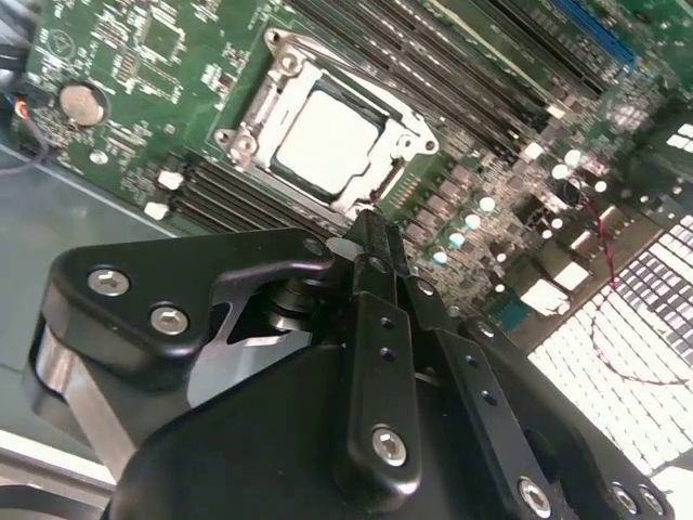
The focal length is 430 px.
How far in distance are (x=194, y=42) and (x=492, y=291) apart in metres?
0.224

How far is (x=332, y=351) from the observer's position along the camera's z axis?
87 mm

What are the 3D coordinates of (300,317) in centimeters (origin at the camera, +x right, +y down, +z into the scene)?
(-1.1, 1.6, 11.1)

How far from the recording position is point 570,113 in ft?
0.732

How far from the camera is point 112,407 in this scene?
6.4 centimetres

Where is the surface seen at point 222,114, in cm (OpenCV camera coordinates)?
(-6.4, -7.5, 22.2)

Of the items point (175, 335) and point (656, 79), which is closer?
point (175, 335)

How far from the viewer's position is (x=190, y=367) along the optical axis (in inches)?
2.78

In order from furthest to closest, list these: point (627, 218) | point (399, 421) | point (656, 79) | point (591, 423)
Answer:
point (627, 218), point (656, 79), point (591, 423), point (399, 421)

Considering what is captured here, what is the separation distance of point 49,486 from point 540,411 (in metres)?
0.145

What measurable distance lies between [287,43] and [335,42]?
23 mm

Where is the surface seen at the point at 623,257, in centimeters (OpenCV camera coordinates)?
(15.1, 0.0, 23.0)

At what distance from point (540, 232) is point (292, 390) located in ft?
0.707

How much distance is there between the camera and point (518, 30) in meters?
0.199

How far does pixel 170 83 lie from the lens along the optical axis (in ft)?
0.705

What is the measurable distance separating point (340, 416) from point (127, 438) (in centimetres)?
3.2

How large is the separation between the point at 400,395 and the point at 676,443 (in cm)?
16.3

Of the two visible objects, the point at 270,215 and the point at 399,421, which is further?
the point at 270,215

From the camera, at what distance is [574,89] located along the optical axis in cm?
21.4

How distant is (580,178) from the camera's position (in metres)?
0.239

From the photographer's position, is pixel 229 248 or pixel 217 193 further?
pixel 217 193

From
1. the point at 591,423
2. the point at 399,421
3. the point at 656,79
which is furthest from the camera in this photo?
the point at 656,79

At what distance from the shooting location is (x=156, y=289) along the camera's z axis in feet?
0.244
